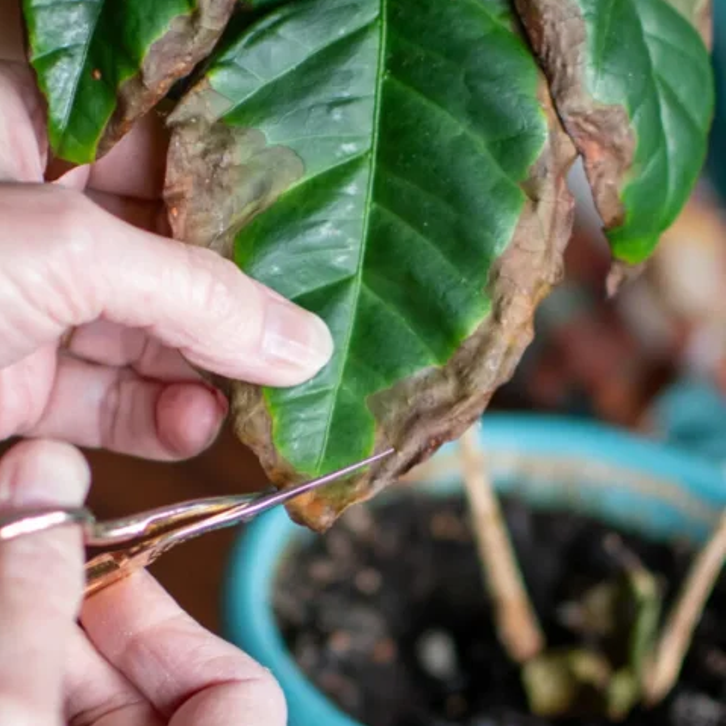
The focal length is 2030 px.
<question>closer to camera: the plant stem at (499, 558) or the scissors at (137, 531)?</question>
<answer>scissors</answer>
<question>How wide does the plant stem at (499, 558) measure, in mm?</question>
<answer>10</answer>
